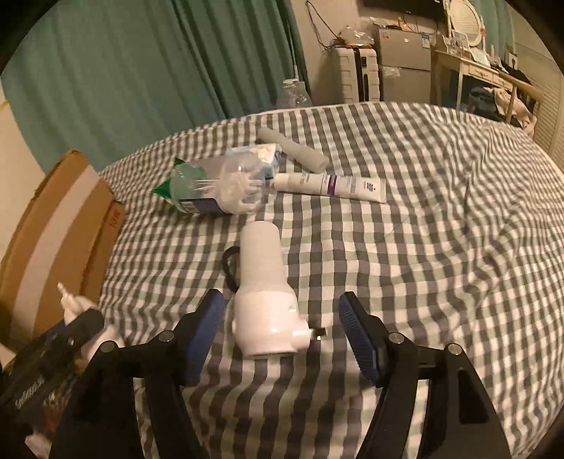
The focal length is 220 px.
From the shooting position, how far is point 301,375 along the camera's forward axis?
12.5cm

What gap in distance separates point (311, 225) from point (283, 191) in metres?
0.06

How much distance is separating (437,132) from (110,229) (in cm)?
47.5

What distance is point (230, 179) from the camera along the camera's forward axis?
0.20m

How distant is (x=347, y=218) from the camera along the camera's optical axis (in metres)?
0.19

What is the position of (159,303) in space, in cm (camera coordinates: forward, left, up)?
(18.5, 12.2, -6.6)

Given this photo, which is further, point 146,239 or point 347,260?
point 146,239

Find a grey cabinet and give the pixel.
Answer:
(405, 67)

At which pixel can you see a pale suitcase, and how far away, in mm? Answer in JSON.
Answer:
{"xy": [356, 76], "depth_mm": 1055}

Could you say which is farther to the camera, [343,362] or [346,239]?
[346,239]

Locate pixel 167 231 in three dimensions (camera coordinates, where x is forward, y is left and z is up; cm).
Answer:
(24.3, 14.1, 0.7)

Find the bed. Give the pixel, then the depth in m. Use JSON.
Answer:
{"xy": [441, 230], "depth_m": 0.161}

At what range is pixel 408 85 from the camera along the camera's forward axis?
1.01m

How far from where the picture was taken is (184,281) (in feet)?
0.64

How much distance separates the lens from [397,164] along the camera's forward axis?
211 millimetres

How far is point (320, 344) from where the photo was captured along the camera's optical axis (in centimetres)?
13.6

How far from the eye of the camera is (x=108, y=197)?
24.8 cm

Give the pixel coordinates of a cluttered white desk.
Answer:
(476, 74)

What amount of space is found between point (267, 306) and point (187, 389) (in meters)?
0.10

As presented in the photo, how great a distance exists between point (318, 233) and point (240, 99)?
77.90 inches

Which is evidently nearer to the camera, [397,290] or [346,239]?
[397,290]
